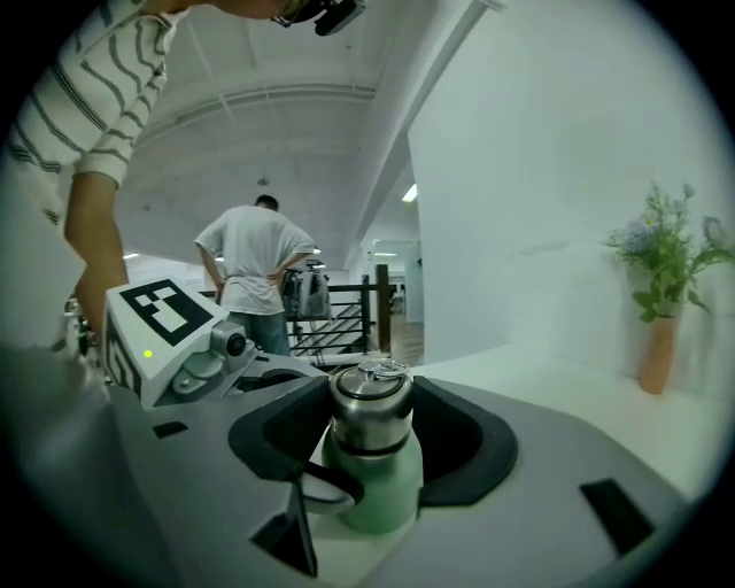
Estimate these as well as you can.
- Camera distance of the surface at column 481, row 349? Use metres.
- 0.579m
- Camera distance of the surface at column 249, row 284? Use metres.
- 0.931m
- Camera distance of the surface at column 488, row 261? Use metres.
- 0.537m
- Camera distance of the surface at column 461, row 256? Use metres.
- 0.685m
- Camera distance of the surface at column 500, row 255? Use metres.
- 0.483m
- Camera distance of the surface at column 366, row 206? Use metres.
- 2.347m
